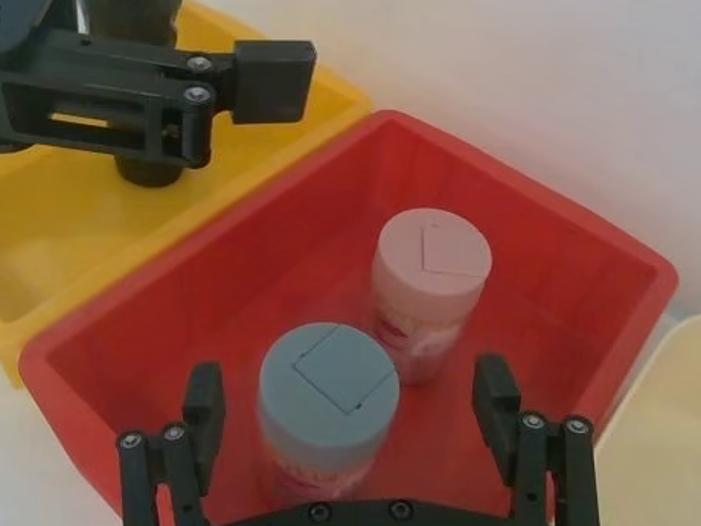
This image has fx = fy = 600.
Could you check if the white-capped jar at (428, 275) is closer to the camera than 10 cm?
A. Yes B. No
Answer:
B
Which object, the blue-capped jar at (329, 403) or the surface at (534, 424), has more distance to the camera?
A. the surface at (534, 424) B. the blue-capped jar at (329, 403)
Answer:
B
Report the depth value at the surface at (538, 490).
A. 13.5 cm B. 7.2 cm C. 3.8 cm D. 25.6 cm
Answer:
A
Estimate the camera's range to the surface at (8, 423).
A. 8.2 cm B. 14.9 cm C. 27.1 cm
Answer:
C
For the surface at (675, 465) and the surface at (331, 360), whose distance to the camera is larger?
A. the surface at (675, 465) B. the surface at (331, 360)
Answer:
A
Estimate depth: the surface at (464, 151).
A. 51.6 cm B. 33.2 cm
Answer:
B
